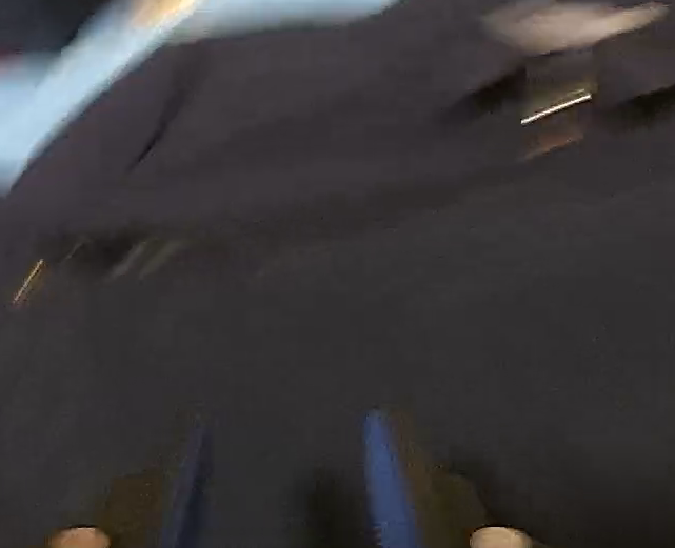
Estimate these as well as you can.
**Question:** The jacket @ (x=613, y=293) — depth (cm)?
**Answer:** about 18.1 centimeters

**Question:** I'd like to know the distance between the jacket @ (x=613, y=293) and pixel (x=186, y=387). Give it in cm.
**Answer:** about 14.0 centimeters

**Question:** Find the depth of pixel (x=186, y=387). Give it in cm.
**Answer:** about 21.1 centimeters

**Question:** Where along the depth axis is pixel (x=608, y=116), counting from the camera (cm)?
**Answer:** about 22.8 centimeters

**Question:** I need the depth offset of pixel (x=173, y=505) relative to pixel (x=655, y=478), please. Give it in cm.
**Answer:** about -5.4 centimeters

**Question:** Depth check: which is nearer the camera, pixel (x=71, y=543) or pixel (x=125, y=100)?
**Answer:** pixel (x=71, y=543)

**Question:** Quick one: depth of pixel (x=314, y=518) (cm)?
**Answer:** about 17.2 centimeters

